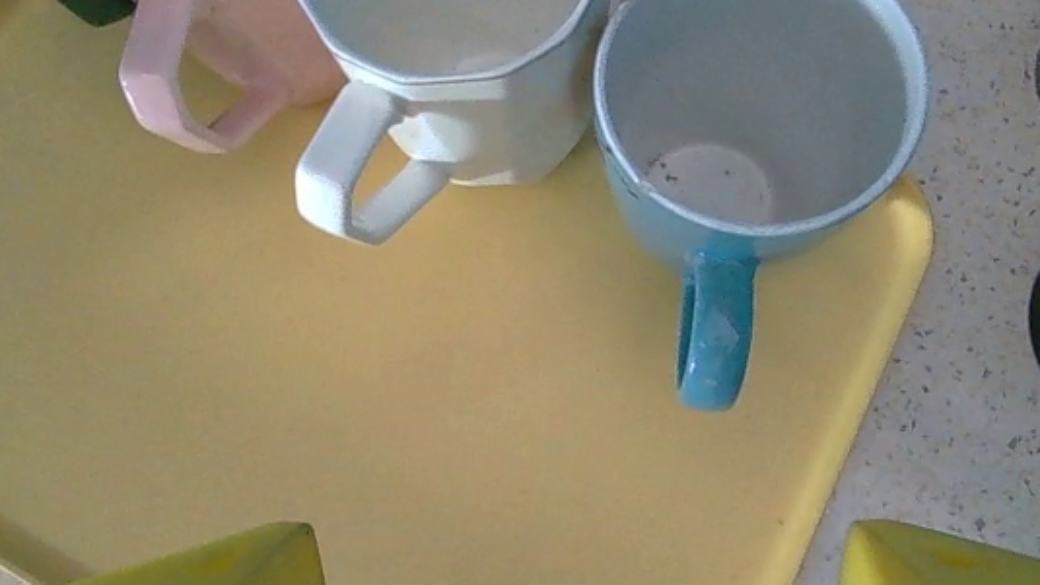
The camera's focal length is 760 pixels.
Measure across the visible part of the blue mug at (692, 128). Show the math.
Real size ≈ 7.0 cm
Edge pixels: (598, 59), (832, 229)
Size in the image = sqrt((832 - 598)^2 + (229 - 59)^2) = 289 px
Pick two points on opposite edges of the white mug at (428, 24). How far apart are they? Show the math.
Real size ≈ 7.1 cm
Edge pixels: (315, 24), (601, 24)
Size in the image = 601 - 315 = 286 px
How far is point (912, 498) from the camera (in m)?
0.26
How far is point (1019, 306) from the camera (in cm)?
27.8
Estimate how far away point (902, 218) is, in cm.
28.0
